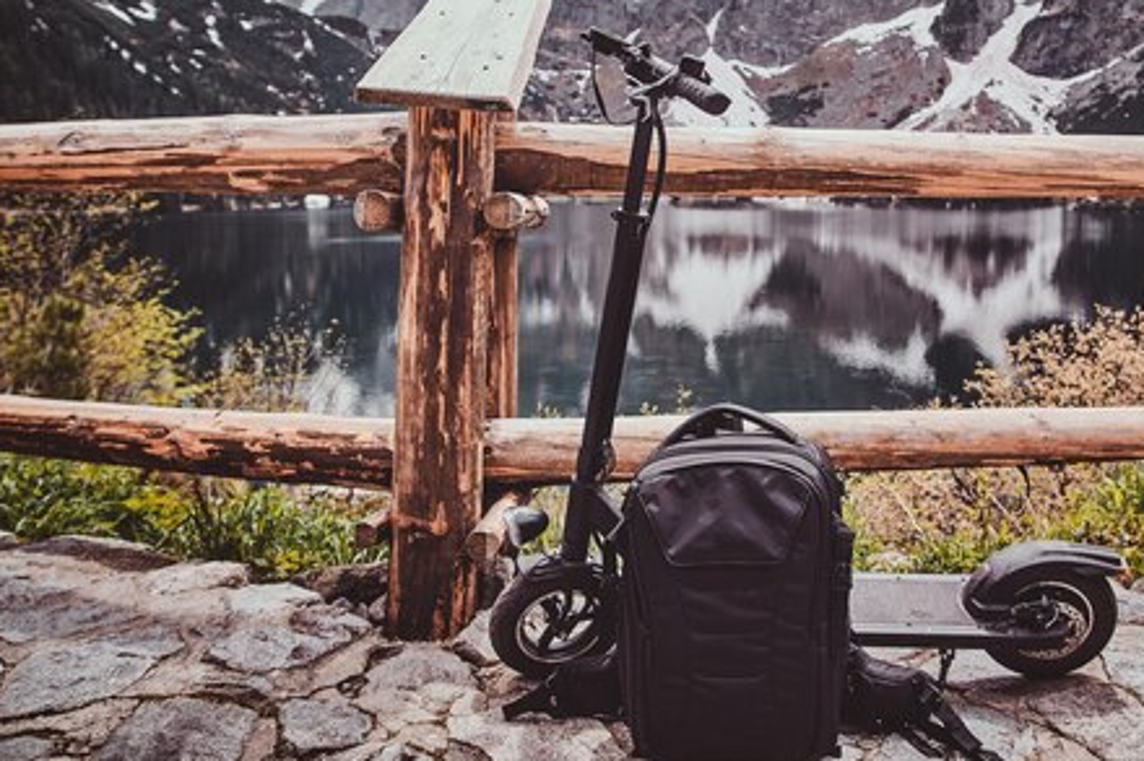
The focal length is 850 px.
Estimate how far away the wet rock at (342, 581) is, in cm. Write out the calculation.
Endpoints: (298, 578), (387, 573)
True span ≈ 33.0 cm
Span in pixels = √((387 - 298)² + (578 - 573)²) = 89 px
Distance from the camera = focal length · true span / span in pixels = 850 · 33.0 / 89 = 315.2 cm
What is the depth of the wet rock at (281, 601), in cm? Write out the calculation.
Endpoints: (228, 603), (320, 599)
True span ≈ 31.9 cm
Span in pixels = √((320 - 228)² + (603 - 599)²) = 92 px
Distance from the camera = focal length · true span / span in pixels = 850 · 31.9 / 92 = 294.7 cm
